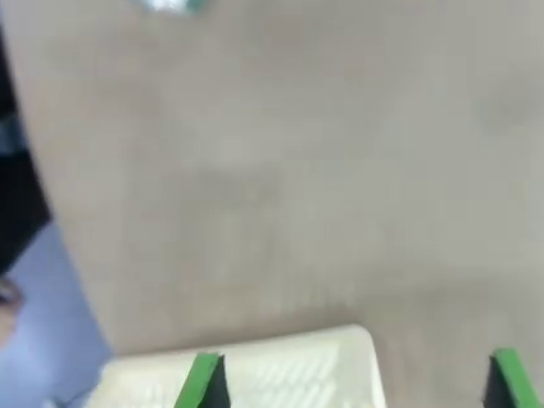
depth to pixel (60, 144)	35 cm
pixel (34, 289) distance from pixel (60, 144)	139 cm
range to pixel (34, 289)	151 cm
estimated depth of pixel (69, 239)	38 cm
